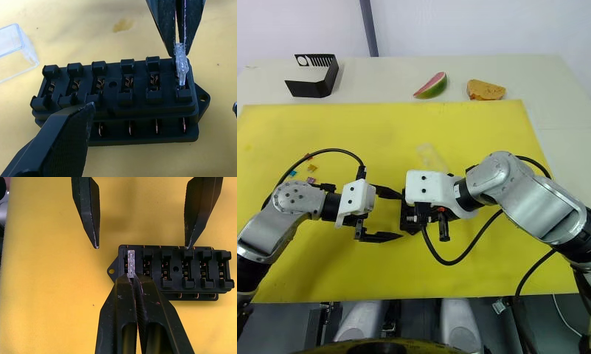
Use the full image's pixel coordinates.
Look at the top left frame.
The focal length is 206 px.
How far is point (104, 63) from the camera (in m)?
0.113
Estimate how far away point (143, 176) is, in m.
0.104
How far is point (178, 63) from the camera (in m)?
0.095
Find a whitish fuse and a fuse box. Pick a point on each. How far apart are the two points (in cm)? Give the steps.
Whitish fuse: at (181, 67), depth ≈ 9.3 cm
Fuse box: at (119, 101), depth ≈ 9.9 cm
Gap in the image plane ≈ 3.3 cm
Depth gap = 9.9 − 9.3 = 0.6 cm
Straight-line distance = √(gap in the image plane² + depth gap²) = √(3.3² + 0.6²) = 3.4 cm
